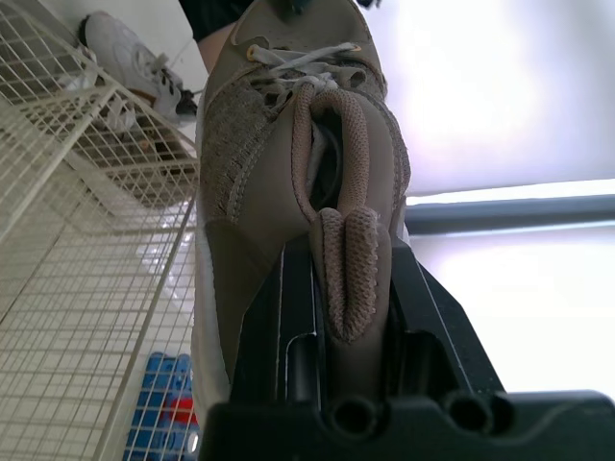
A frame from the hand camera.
How far off is the surface at (237, 127) from the surface at (20, 73)?
Best guess: 267 millimetres.
Tell me the distance between the camera and the surface at (302, 33).
Maybe 164 millimetres.
What is the distance between the camera and the surface at (417, 268)?
I'd estimate 73 millimetres.
Estimate depth: the surface at (268, 149).
109 millimetres from the camera.
